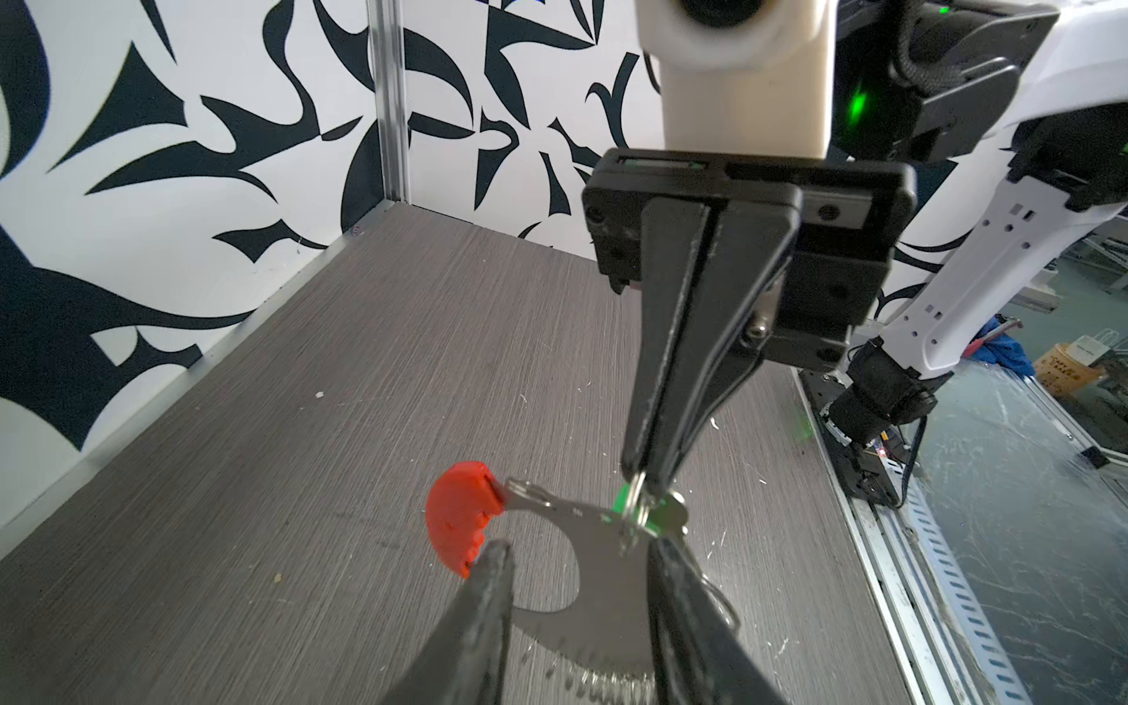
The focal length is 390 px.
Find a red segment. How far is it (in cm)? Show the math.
Position in the image: (462, 518)
Opposite edges: (428, 496), (486, 527)
Apparent span = √((486 − 428)² + (527 − 496)²) = 66 px
Physical span ≈ 2.1 cm
Distance = focal length × physical span / apparent span = 390 × 2.1 / 66 = 12.4 cm
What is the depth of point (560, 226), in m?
0.76
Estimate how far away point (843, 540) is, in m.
0.44
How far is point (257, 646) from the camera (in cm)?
27.0
